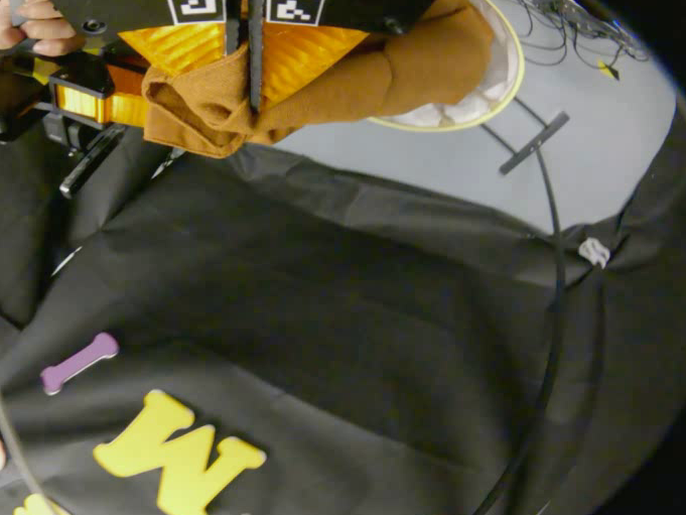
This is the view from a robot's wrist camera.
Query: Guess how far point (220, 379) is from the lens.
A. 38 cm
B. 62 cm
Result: B
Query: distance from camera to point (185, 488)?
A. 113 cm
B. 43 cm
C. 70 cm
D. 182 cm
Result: B
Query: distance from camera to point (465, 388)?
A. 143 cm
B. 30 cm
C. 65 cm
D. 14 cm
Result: C
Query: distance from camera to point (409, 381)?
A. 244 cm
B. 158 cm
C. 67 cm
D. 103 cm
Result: C
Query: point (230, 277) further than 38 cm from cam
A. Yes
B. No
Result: A
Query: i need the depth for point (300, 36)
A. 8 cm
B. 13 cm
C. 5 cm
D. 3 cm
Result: A
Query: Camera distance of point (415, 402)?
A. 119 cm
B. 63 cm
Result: B
